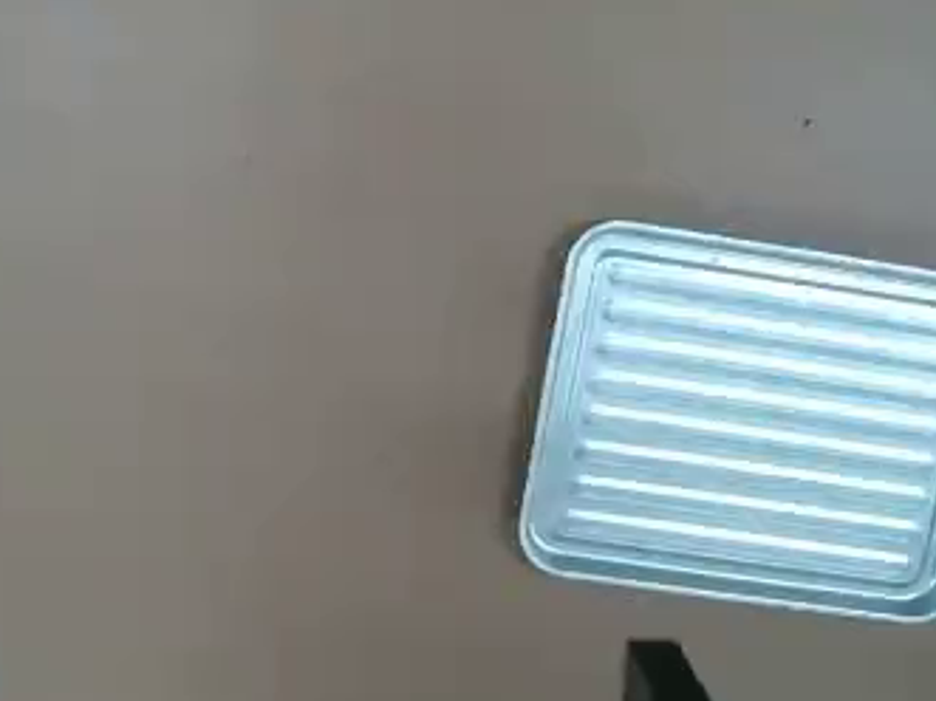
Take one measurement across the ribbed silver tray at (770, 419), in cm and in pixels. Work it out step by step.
Physical span ~ 19.7 cm
Edge pixels: (742, 596), (800, 251)
Span in the image = sqrt((800 - 742)**2 + (596 - 251)**2) = 350 px
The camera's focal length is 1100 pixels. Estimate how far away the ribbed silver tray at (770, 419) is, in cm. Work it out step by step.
Distance from the camera = focal length * physical span / span in the image = 1100 * 19.7 / 350 = 61.9 cm
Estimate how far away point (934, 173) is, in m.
0.597
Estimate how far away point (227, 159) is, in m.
0.583
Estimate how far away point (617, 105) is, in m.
0.586
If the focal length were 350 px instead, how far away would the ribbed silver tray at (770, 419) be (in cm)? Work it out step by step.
Distance from the camera = focal length * physical span / span in the image = 350 * 19.7 / 350 = 19.7 cm
